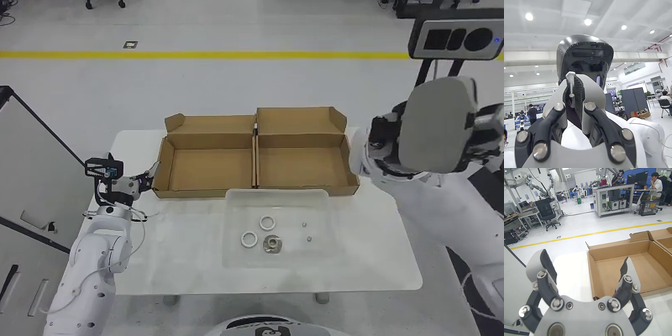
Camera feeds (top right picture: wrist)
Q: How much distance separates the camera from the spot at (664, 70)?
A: 6242 mm
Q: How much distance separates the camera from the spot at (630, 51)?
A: 6218 mm
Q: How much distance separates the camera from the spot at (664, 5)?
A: 3745 mm
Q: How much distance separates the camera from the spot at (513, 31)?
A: 3436 mm
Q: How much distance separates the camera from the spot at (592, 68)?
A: 284 mm
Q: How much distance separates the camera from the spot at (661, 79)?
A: 6169 mm
